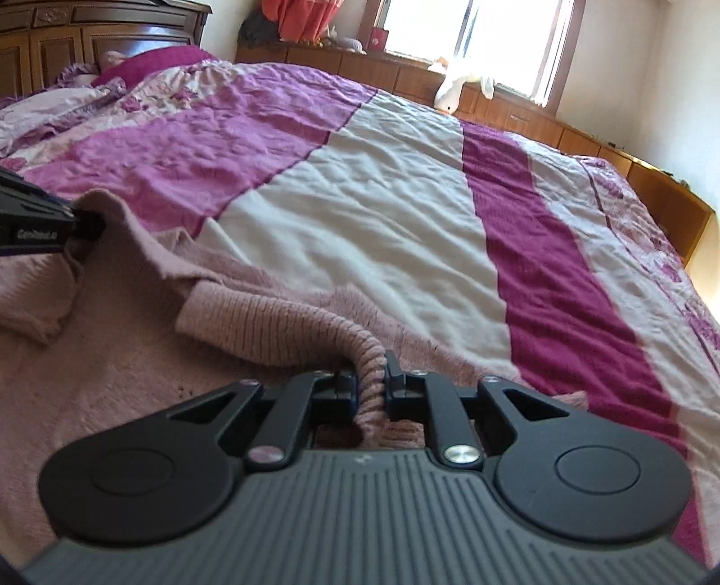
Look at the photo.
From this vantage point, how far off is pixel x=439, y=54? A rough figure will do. about 212 centimeters
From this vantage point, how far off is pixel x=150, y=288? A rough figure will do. about 15 centimeters
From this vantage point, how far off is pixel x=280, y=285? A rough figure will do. about 24 centimeters
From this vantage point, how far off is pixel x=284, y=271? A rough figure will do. about 26 centimeters
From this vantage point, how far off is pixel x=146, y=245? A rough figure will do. about 15 centimeters
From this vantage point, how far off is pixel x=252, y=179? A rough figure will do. about 39 centimeters
